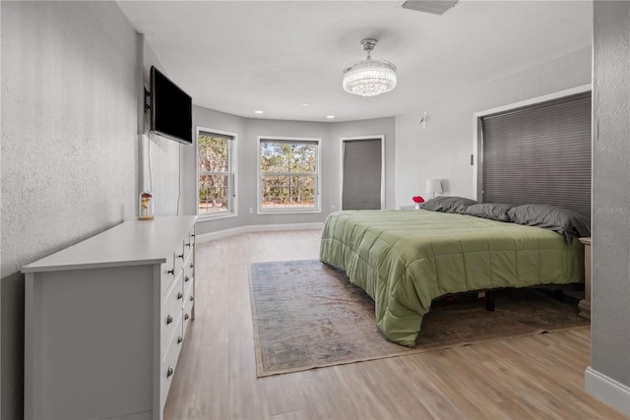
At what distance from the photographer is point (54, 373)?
1194 millimetres

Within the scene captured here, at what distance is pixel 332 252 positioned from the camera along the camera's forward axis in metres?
3.84

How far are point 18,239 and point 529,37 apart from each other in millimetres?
3867

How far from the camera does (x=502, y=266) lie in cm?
248

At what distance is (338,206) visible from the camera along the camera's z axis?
23.6 feet

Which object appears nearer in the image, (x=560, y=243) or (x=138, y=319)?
(x=138, y=319)

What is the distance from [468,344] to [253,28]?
2914 mm

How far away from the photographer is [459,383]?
175 cm

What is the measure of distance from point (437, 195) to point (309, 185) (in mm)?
2805

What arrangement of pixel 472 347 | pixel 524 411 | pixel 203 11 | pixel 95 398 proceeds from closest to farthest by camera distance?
pixel 95 398, pixel 524 411, pixel 472 347, pixel 203 11

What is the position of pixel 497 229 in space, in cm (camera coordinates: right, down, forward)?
(149, 16, 271)

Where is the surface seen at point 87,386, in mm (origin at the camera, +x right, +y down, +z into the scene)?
(-839, 649, 1220)

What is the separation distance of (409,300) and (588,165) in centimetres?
242

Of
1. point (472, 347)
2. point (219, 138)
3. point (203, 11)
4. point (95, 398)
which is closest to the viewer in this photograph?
point (95, 398)

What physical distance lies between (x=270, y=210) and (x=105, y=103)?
16.1ft

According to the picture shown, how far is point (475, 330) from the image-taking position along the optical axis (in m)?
2.36

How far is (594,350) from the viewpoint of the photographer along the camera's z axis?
1.66m

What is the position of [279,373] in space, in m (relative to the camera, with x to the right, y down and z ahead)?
(-0.20, 0.91, 1.84)

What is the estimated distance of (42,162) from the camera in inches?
55.8

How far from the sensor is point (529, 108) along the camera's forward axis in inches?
148

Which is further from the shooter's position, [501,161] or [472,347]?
[501,161]

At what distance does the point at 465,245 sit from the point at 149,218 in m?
2.39

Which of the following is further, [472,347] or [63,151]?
[472,347]
